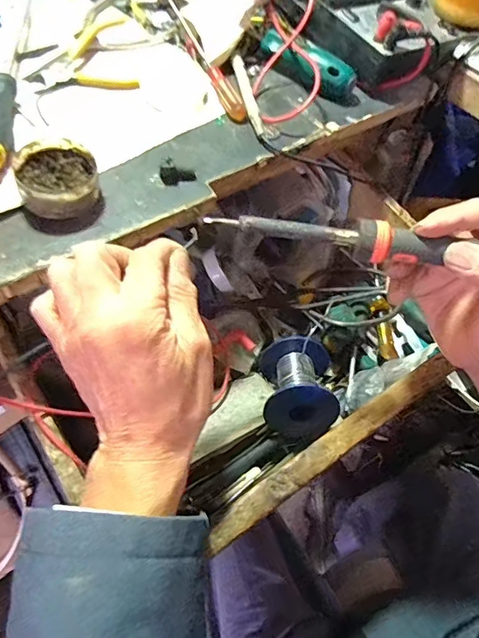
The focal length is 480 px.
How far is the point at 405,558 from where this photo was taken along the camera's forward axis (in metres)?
0.556

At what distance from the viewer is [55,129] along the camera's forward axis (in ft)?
1.222

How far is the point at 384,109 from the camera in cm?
43.4

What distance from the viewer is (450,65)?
476 millimetres

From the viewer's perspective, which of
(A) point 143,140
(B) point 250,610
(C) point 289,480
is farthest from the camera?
(B) point 250,610

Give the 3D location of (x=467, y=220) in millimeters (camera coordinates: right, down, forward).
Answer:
(135, -59, 286)

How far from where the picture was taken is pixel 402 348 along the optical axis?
50.4 cm

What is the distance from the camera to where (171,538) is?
0.258 m

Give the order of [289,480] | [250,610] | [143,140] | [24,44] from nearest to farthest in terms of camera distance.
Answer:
1. [289,480]
2. [143,140]
3. [24,44]
4. [250,610]

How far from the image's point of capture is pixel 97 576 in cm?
24.2

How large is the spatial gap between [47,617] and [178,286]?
0.610ft

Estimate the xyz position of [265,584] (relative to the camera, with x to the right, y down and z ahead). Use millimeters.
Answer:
(26, 274, 500)

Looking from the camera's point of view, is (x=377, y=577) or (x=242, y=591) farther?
(x=377, y=577)

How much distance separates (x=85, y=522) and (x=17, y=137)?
28.8 centimetres

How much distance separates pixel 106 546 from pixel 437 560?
0.437m

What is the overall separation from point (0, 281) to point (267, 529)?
41.1cm

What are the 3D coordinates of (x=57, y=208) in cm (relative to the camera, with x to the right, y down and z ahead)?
(-12.1, -7.3, 31.2)

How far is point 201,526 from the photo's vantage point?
27.6 cm

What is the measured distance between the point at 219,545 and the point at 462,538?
36.6 centimetres

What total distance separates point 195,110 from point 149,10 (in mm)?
153

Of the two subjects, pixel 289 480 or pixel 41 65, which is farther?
pixel 41 65

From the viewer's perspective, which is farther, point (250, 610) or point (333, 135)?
point (250, 610)

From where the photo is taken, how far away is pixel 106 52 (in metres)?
0.423
